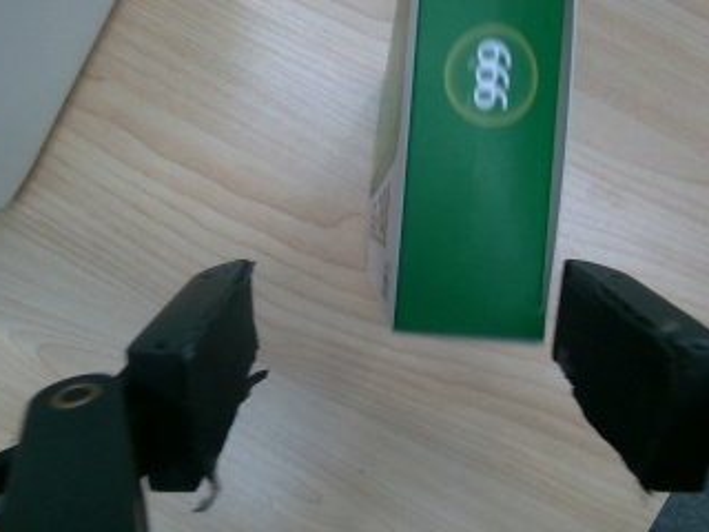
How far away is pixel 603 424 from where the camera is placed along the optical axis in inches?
3.27

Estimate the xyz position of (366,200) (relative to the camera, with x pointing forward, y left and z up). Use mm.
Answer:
(225, -6, 31)

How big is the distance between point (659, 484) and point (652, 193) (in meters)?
0.189

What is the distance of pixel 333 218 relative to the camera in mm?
226

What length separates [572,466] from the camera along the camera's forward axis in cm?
23.1

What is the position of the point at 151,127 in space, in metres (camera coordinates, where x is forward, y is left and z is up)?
(0.226, 0.094, 0.065)

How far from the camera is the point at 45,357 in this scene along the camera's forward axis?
0.235 metres

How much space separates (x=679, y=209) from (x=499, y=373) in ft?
0.376

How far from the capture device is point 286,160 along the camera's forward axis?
8.87 inches

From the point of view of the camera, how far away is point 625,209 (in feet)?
0.729

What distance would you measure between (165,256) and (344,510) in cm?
15.1

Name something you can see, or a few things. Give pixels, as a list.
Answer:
- green box [475, 167]

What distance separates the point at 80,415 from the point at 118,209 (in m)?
0.190

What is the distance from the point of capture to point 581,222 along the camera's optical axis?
0.733 feet

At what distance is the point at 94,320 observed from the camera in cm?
23.3
